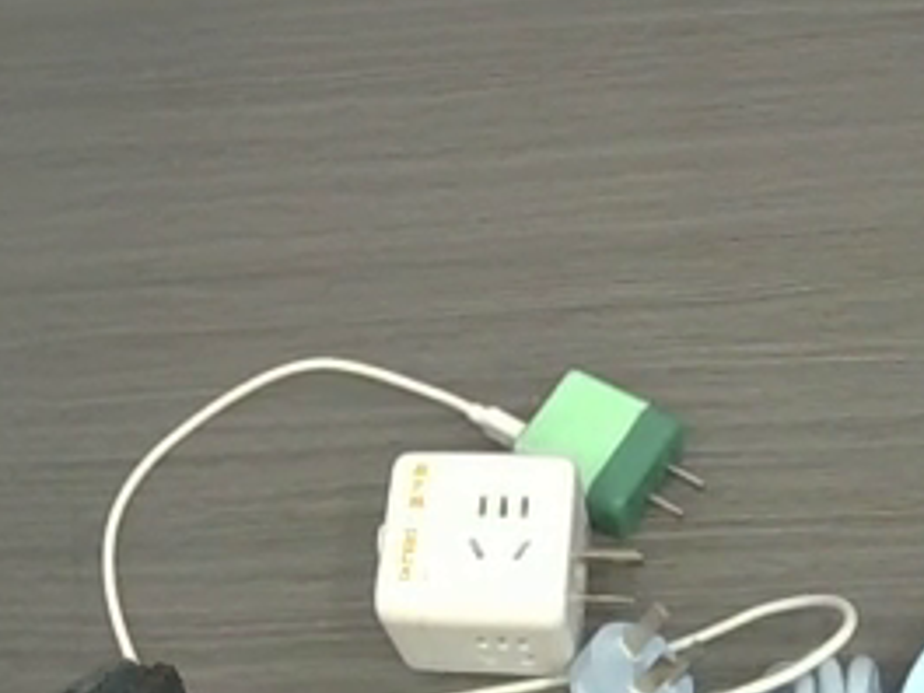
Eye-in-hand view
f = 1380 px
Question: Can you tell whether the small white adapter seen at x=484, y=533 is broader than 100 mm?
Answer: No

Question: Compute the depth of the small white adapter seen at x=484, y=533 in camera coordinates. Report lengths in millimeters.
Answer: It's 409 mm away.

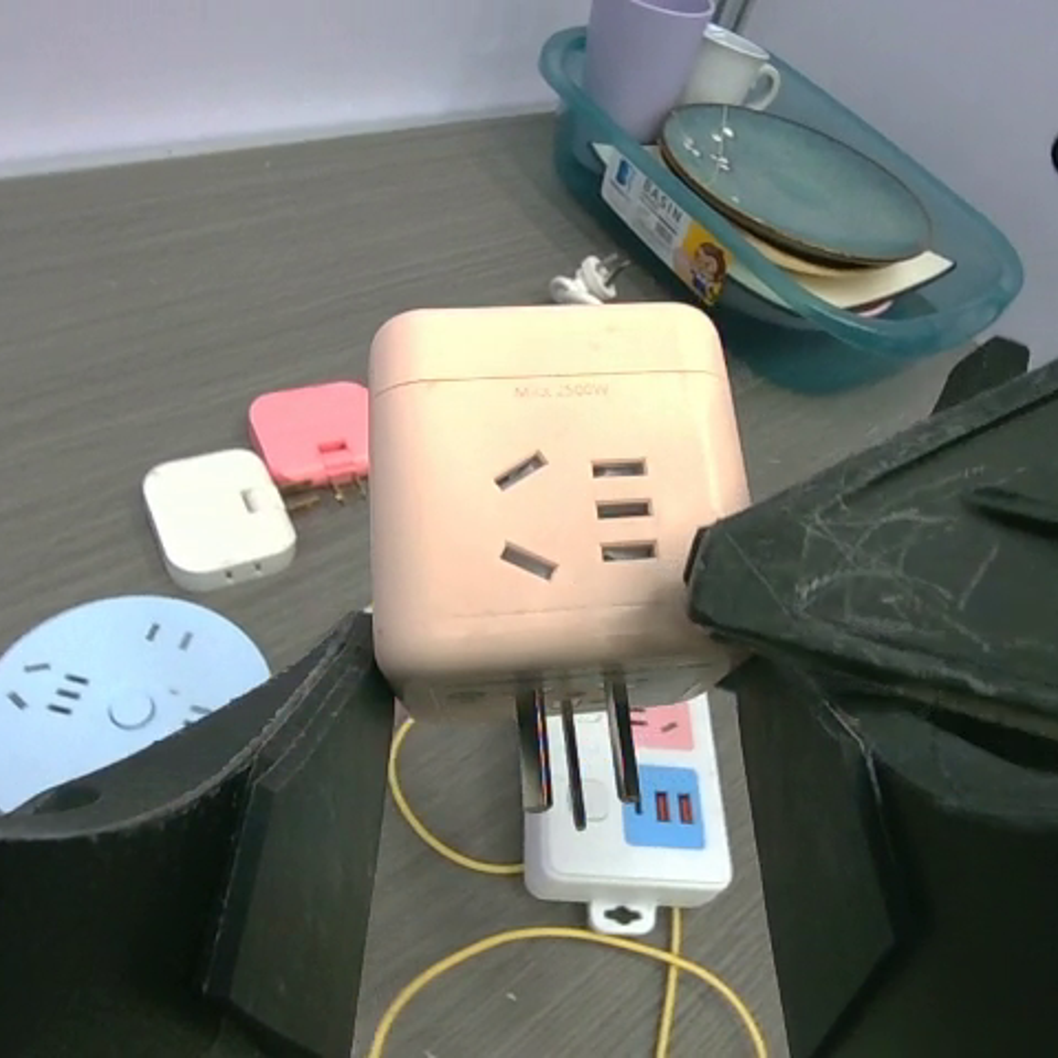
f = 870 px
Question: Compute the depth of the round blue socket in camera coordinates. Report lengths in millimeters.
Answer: It's 317 mm away.

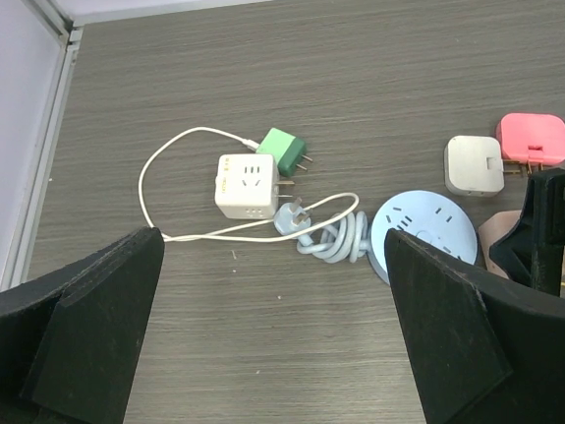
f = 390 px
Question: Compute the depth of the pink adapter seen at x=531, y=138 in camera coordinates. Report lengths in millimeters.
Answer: It's 407 mm away.

